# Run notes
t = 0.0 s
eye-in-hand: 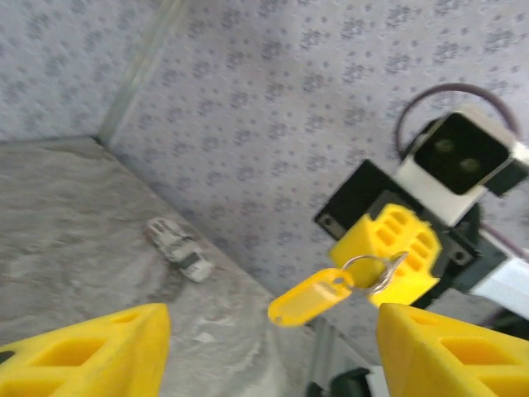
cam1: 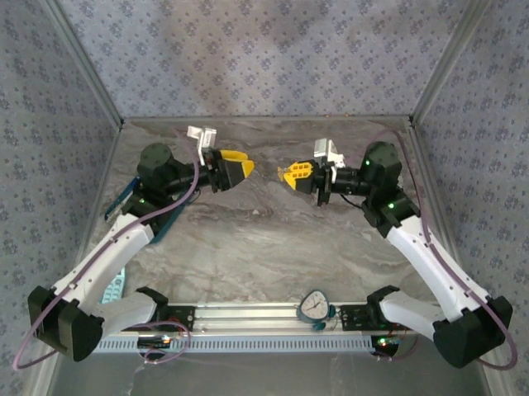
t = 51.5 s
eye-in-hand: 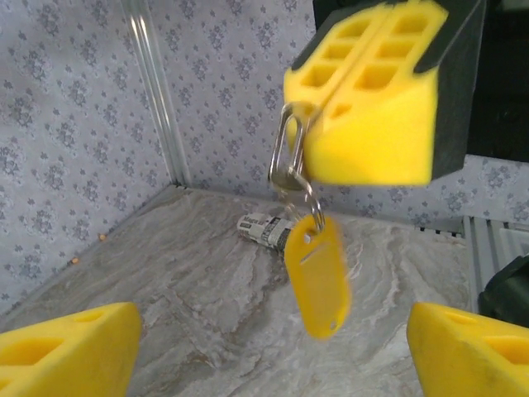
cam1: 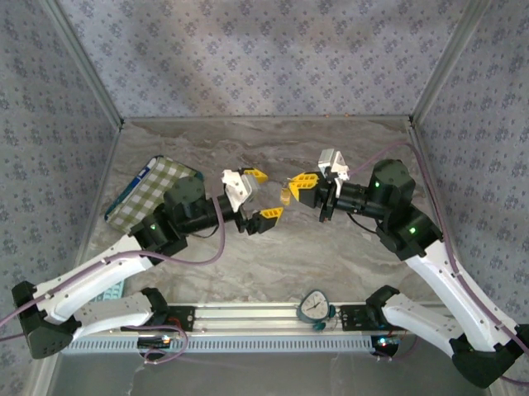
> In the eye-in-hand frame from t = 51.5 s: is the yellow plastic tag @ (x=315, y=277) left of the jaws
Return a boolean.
false
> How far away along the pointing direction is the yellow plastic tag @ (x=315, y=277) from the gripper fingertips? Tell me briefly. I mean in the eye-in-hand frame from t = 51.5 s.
It's 0.6 cm.
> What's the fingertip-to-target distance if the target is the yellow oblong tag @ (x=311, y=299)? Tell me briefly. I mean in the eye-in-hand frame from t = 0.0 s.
About 6.7 cm straight-line.
